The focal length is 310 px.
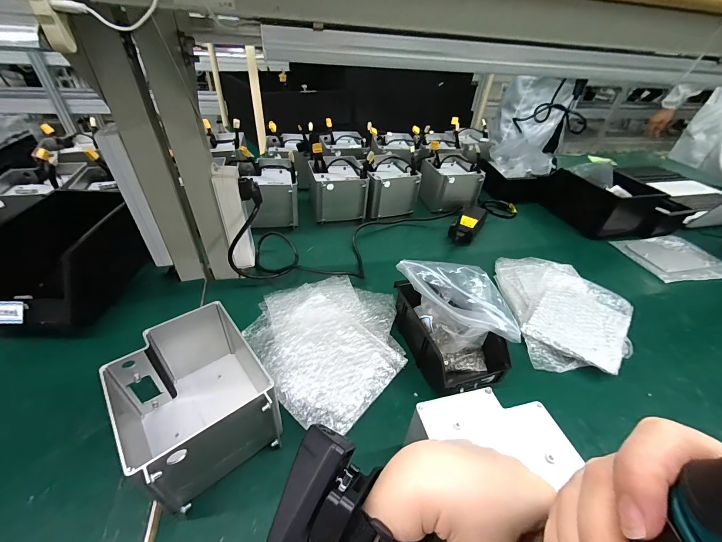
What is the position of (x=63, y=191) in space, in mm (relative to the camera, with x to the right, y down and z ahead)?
(-530, -142, 548)

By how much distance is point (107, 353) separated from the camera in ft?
1.417

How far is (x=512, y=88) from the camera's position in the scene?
1295 mm

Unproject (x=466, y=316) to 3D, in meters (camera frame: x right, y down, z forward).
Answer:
(0.134, 0.058, 0.392)

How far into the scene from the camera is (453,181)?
78.4 cm

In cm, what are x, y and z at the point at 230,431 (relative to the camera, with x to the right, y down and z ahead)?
(-12.6, 15.4, 29.4)

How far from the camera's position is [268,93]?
1.011 metres

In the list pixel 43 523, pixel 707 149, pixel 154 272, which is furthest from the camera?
pixel 707 149

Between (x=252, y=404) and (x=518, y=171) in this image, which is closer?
(x=252, y=404)

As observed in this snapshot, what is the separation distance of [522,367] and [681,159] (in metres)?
1.931

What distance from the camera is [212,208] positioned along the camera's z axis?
476 millimetres

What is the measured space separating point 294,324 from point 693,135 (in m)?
2.117

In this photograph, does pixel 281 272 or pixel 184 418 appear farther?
pixel 281 272

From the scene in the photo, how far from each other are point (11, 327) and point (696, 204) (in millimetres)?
1805

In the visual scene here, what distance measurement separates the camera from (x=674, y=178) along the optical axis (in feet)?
3.636

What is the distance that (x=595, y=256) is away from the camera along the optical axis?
2.356 feet

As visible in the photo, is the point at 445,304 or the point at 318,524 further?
the point at 445,304

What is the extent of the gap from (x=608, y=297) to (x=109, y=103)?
0.814 m

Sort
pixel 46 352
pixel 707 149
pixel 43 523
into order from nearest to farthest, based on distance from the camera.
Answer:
1. pixel 43 523
2. pixel 46 352
3. pixel 707 149

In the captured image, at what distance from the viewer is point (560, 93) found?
123.1 cm

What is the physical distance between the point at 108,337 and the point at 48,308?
0.080 m

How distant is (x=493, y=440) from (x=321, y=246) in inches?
20.18

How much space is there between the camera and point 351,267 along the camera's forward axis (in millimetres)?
629
